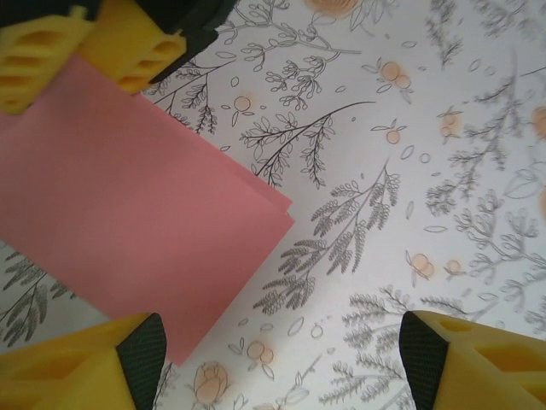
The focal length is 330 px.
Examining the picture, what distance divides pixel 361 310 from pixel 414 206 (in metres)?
0.066

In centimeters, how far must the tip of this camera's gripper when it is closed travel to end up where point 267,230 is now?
6.0

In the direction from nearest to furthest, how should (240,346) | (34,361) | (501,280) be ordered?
(34,361), (240,346), (501,280)

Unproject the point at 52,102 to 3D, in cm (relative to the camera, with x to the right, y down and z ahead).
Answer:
(-9.1, -4.2, 13.4)

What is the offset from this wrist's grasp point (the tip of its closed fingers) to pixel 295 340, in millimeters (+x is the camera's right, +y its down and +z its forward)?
(8, 34, 74)

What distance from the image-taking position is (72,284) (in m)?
0.151

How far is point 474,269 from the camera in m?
0.188

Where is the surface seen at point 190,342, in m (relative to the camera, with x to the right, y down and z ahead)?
(-0.039, 0.063, 0.152)

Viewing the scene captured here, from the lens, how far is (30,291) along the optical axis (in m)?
0.156

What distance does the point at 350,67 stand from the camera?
200 mm

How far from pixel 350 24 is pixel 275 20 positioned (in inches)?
1.83

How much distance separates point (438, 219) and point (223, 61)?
0.152 m

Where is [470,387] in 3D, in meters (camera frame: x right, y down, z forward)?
(0.037, 0.034, 0.062)

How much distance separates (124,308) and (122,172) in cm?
6.0

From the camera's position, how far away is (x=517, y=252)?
19.3 cm

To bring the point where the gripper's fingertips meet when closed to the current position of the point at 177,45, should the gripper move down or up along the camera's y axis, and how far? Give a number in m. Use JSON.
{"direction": "up", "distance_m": 0.092}

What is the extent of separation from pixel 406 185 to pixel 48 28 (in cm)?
17.4

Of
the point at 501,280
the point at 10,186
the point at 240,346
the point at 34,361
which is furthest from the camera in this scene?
the point at 501,280

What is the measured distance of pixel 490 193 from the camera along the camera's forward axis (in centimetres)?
19.8

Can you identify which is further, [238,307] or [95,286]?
[238,307]

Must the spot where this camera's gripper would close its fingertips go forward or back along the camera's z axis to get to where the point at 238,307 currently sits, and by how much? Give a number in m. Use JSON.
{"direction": "forward", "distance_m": 0.073}

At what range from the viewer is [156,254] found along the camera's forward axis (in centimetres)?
14.2

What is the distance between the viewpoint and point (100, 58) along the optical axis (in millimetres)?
120

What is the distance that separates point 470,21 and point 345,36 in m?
0.089

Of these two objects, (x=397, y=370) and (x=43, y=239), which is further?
(x=397, y=370)

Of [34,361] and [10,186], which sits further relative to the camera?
[10,186]

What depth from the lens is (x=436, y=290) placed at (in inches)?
7.19
